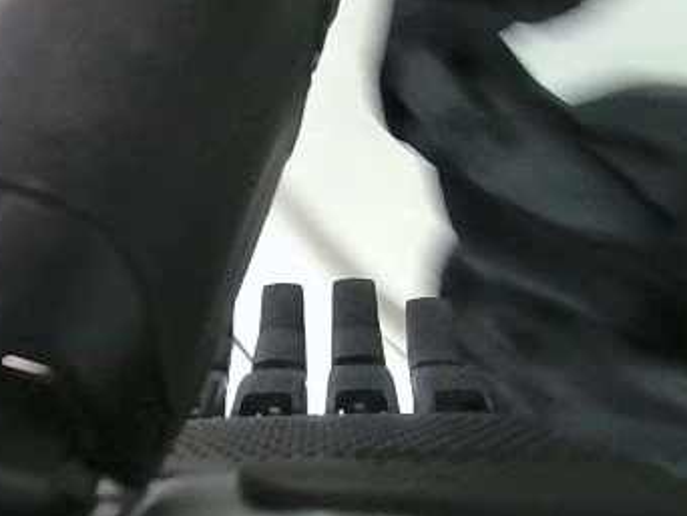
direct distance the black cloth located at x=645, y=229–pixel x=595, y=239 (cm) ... 2.6
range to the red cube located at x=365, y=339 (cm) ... Not in view.
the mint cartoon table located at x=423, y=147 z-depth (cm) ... Mint cartoon table not found.
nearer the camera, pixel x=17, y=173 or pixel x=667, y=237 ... pixel x=17, y=173
